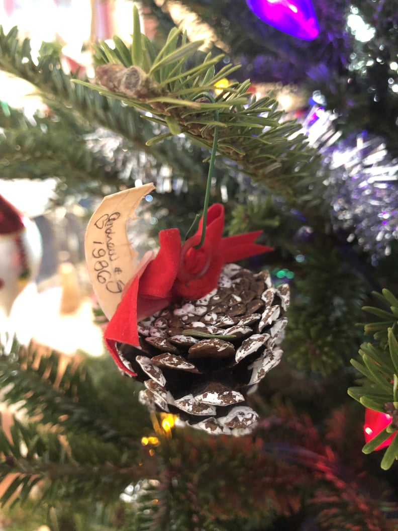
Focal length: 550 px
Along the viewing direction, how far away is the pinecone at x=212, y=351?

0.179 m

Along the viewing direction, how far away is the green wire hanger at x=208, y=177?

0.182 m

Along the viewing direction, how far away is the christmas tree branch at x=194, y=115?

0.166 m

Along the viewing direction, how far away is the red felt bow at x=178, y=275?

0.203 m

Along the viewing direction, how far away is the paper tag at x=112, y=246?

0.202 m

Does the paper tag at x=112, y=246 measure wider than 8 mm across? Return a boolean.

true

